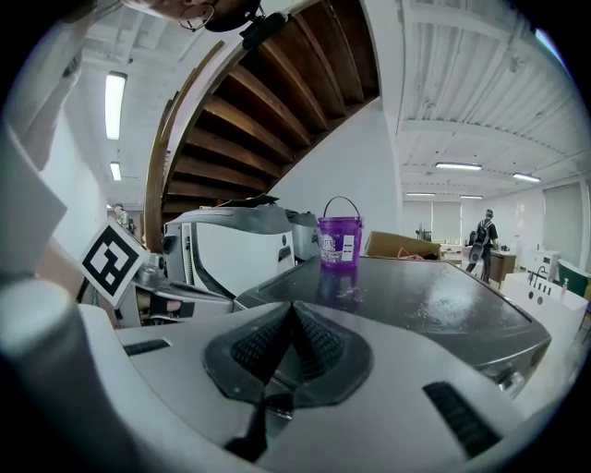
Question: Find which of the surface at 370,151 and the surface at 219,200 lies farther from the camera. Use a full sentence.
Answer: Given the surface at 370,151 and the surface at 219,200, the farther one from the lens is the surface at 219,200.

Question: What's the straight distance from the surface at 415,210 over to the surface at 373,125? Use m. Use a full sentence.
Answer: Going straight from the surface at 415,210 to the surface at 373,125 covers 5.08 m.

Question: Order the surface at 340,283 and the surface at 232,171 by distance to the camera: which is closest? Use a full sentence.
Answer: Out of the surface at 340,283 and the surface at 232,171, closest to the camera is the surface at 340,283.

Question: Find which of the surface at 373,125 and the surface at 415,210 lies farther from the camera. Use a full sentence.
Answer: Of the two, the surface at 373,125 and the surface at 415,210, the farther is the surface at 415,210.

Question: Compute the depth of the surface at 266,143 in camera coordinates. Use m. Use a full sentence.
Answer: Looking through the camera, the surface at 266,143 is about 1.18 m away.

